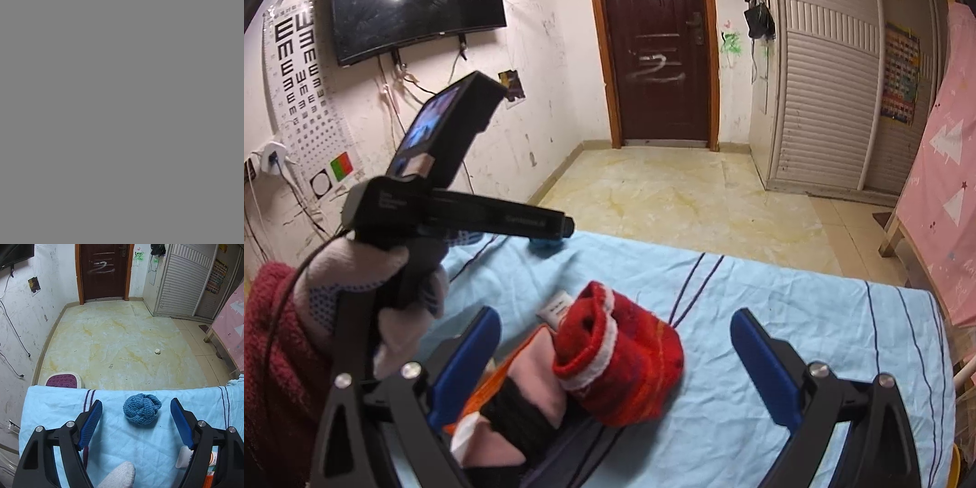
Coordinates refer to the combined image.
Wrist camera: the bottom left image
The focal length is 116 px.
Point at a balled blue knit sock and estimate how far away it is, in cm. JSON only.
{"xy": [142, 409], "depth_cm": 11.3}
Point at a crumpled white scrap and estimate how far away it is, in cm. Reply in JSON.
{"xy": [157, 351], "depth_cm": 122.9}
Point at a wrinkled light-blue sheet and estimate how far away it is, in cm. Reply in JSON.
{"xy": [63, 412], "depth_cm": 11.6}
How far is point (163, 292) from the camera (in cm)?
128.8
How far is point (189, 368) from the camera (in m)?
1.164
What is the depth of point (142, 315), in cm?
161.1
